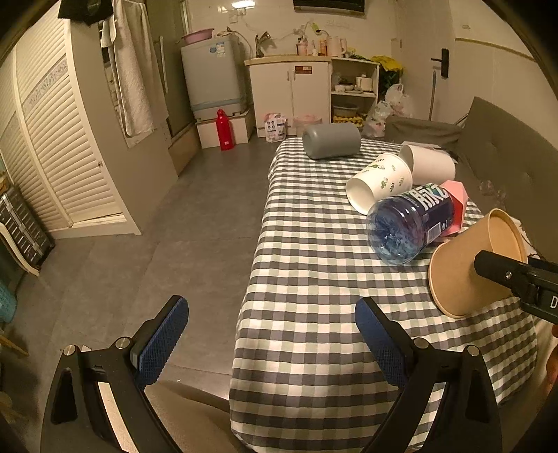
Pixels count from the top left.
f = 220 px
The depth at the point at column 435, row 144 is 89.6 centimetres.
From the viewpoint of this photo, the point at column 208, row 380 is 55.3 centimetres away.
The point at column 208, row 380 lies at a distance from the point at column 281, row 372 of about 57.9 centimetres.
The point at column 437, row 307 sits 15.9 centimetres from the camera.
The point at column 331, row 109 appears at a camera distance of 165.3 centimetres.
